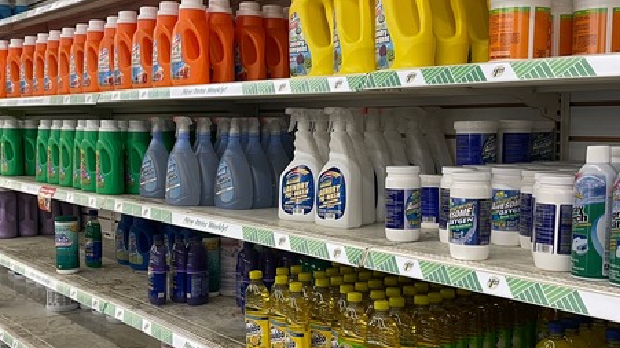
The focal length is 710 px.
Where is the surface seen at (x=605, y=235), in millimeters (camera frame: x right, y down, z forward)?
(489, 102, 1236)

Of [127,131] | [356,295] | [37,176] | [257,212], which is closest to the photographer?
[356,295]

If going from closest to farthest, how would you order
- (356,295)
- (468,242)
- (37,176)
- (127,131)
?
(468,242) < (356,295) < (127,131) < (37,176)

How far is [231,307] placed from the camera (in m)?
2.53

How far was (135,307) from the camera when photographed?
98.5 inches

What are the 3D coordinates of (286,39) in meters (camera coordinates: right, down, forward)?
(-0.08, -0.43, 2.27)

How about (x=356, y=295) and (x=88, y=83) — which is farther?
(x=88, y=83)

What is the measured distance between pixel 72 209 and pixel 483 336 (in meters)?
2.79

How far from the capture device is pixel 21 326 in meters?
3.38

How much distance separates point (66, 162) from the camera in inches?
117

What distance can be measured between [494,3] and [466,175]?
0.34 metres

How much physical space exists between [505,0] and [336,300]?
0.93 metres

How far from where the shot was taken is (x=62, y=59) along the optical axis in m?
2.89

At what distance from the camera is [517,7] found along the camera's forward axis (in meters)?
1.36

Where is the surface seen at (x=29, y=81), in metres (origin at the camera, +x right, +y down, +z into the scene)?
(-1.29, -0.42, 3.18)

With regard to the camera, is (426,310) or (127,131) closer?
(426,310)

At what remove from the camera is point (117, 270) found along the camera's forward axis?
312 centimetres

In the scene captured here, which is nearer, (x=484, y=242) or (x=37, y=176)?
(x=484, y=242)

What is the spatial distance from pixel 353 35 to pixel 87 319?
7.72 feet

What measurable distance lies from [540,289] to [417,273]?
0.88 ft

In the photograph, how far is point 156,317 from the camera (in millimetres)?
2382

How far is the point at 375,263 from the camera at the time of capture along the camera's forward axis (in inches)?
60.4

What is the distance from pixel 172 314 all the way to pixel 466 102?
1195 millimetres
